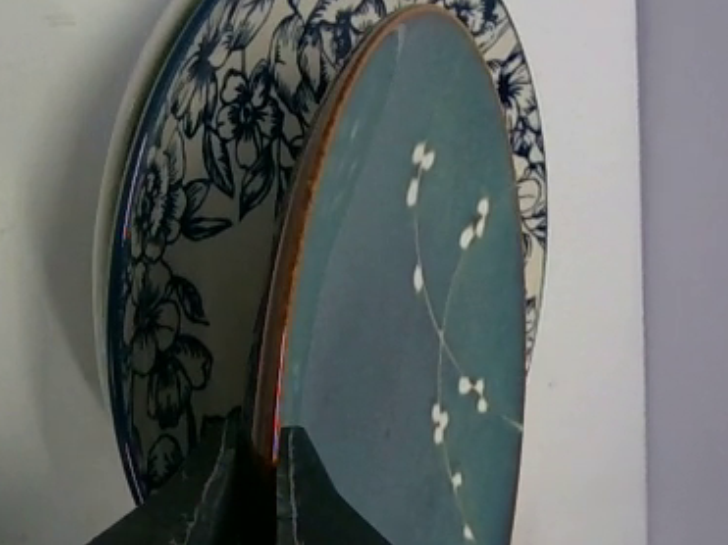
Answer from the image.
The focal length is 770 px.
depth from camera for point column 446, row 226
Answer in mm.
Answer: 245 mm
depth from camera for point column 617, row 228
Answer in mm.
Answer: 492 mm
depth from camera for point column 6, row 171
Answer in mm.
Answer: 171 mm
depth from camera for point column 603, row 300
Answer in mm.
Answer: 492 mm
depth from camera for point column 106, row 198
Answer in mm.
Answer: 162 mm
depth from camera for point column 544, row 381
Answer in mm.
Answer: 438 mm
